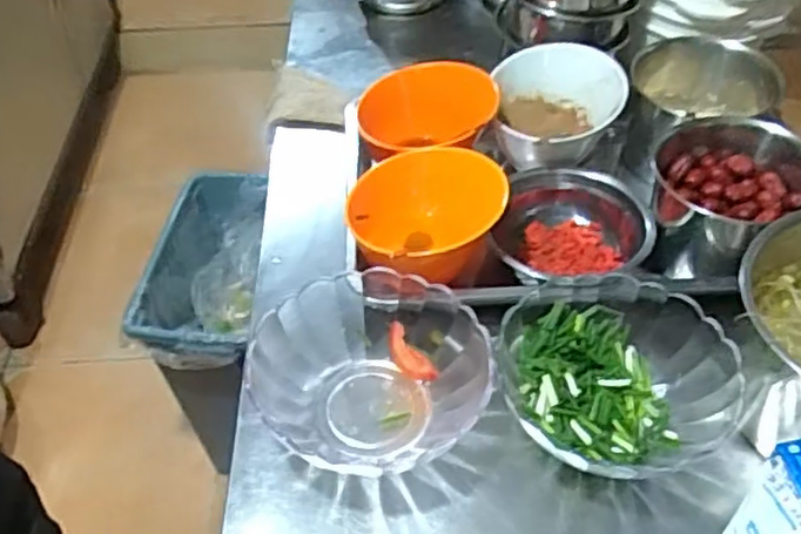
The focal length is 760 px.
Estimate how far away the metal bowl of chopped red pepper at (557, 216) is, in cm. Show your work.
Edges: (492, 231), (656, 231)
Actual span ≈ 16.2 cm
Span in the image = 656 - 492 = 164 px
Distance = focal length * actual span / span in the image = 760 * 16.2 / 164 = 75.1 cm
